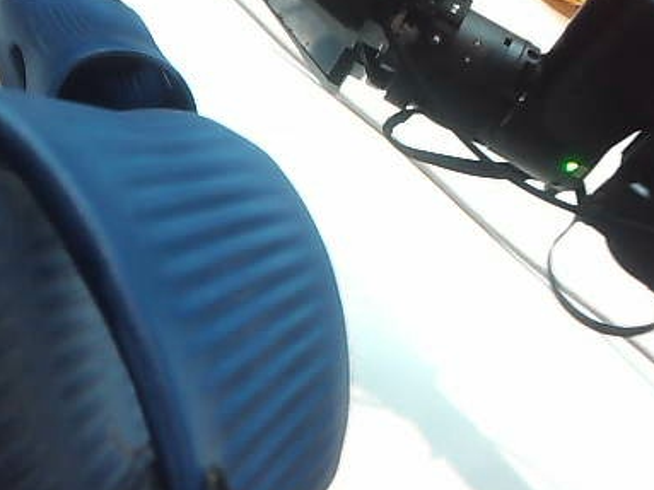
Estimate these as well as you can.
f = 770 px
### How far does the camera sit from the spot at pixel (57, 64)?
17.3 in

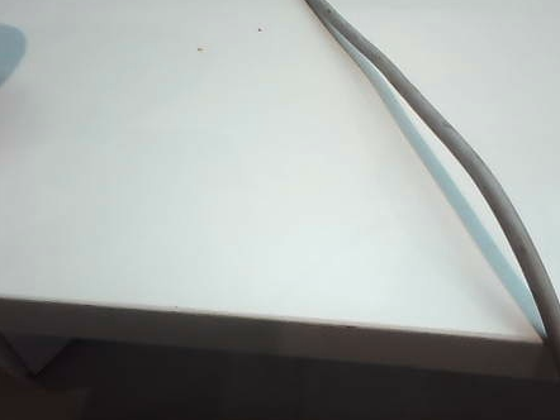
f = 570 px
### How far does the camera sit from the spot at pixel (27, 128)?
11.1 in

